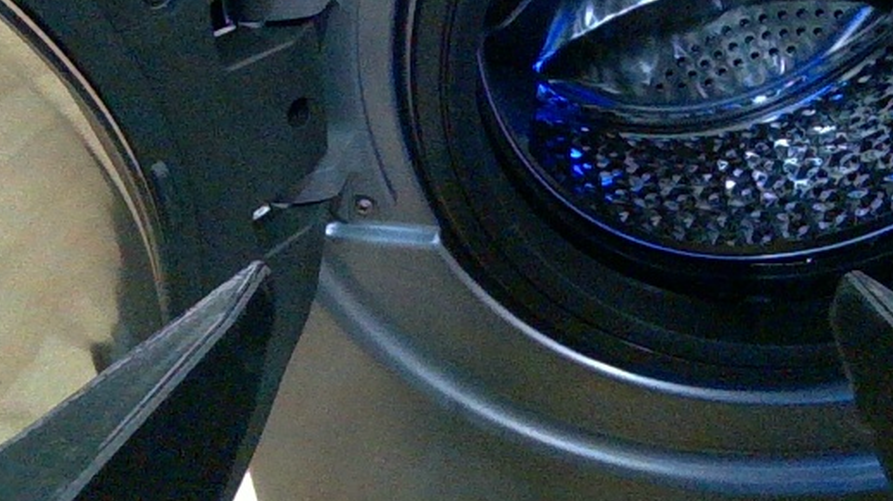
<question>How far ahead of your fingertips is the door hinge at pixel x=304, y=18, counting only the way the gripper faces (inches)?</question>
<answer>6.1 in from the fingertips.</answer>
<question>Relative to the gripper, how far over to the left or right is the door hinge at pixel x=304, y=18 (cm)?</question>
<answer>7.3 cm left, approximately.</answer>
